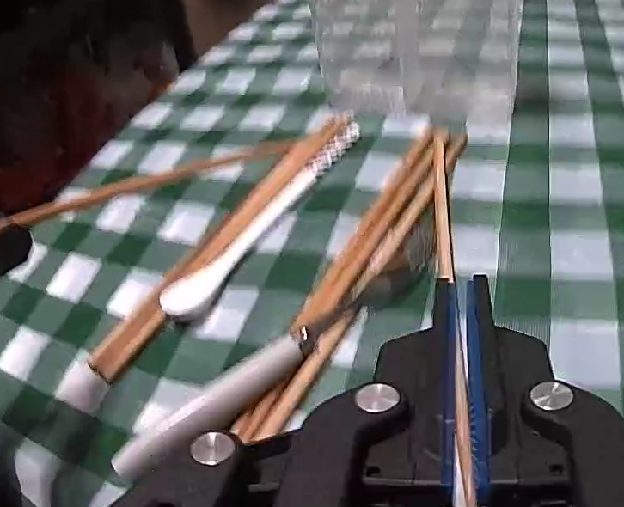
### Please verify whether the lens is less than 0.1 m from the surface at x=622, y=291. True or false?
False

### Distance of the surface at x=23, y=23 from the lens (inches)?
About 26.9 in

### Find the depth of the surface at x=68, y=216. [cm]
About 35.9 cm

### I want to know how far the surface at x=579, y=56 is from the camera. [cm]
About 38.2 cm

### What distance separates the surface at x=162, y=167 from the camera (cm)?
About 37.8 cm

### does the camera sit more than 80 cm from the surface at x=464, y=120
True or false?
False

